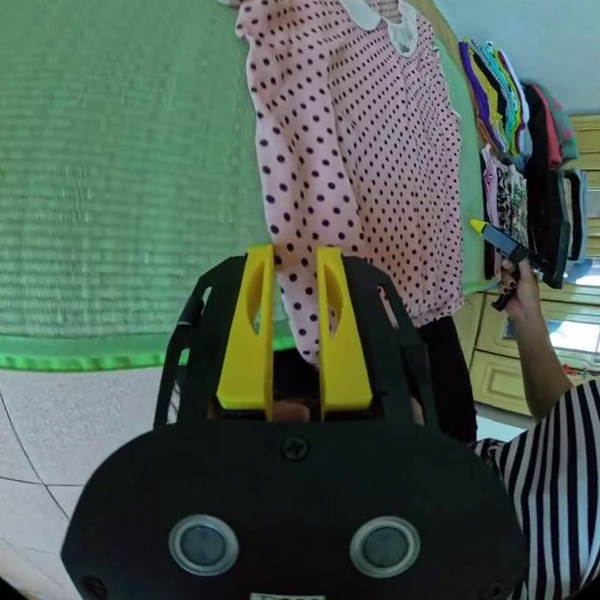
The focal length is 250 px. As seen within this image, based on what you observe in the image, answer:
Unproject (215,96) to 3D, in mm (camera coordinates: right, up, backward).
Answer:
(-72, 168, -158)

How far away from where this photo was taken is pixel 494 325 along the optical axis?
1.42 metres

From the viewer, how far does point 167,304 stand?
0.555 ft

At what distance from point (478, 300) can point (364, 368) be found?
1875mm

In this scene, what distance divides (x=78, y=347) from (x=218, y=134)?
0.20 meters

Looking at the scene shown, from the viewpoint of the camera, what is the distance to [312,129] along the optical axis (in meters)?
0.19

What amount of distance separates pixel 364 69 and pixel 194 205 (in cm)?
30.2

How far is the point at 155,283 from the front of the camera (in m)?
0.16

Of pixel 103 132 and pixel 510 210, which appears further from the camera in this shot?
pixel 510 210

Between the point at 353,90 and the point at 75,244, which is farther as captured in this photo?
the point at 353,90

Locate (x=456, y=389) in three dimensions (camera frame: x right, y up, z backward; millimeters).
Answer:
(343, -209, -487)

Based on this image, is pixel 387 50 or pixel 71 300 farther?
pixel 387 50

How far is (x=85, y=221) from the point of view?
0.409 feet

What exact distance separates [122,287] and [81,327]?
0.04 m

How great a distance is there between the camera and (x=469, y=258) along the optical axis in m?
0.60

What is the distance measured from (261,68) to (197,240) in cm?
16.3

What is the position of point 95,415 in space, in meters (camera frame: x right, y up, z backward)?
(-0.674, -0.419, -0.639)

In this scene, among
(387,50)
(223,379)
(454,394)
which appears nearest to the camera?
(223,379)

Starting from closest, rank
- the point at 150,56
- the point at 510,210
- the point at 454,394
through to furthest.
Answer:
1. the point at 150,56
2. the point at 454,394
3. the point at 510,210

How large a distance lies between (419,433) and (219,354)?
6.0 centimetres

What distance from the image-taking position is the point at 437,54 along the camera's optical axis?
372mm

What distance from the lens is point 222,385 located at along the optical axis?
69 millimetres

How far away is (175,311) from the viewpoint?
0.17m
